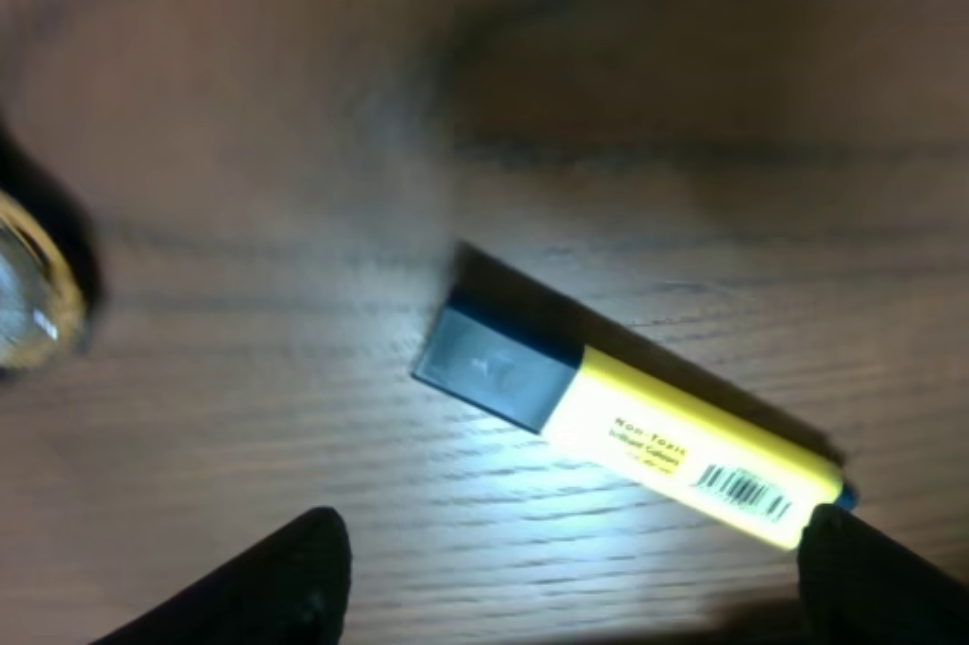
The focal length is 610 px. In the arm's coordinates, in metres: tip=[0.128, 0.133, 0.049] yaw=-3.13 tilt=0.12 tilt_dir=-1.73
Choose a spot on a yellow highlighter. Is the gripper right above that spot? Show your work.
Yellow highlighter: pixel (609, 413)
Where the gripper would land: (565, 418)
Offset right in the image ≈ 0.011 m
Offset up in the image ≈ 0.001 m
Image right, in the arm's axes = (cos(yaw), sin(yaw)) = (cos(-3.13), sin(-3.13)) = (-1.000, -0.012)
Image up, in the arm's axes = (-sin(yaw), cos(yaw)) = (0.012, -1.000)
Move = offset right × image right + offset up × image up = 0.011 × (-1.000, -0.012) + 0.001 × (0.012, -1.000) = (-0.011, -0.001) m
New position = tip + move = (0.128, 0.133) + (-0.011, -0.001) = (0.117, 0.132) m
Distance to move = √((-0.011)² + (-0.001)²) = 0.011 m
Lined up (within 0.02 m)? 0.011 < 0.02, so yes
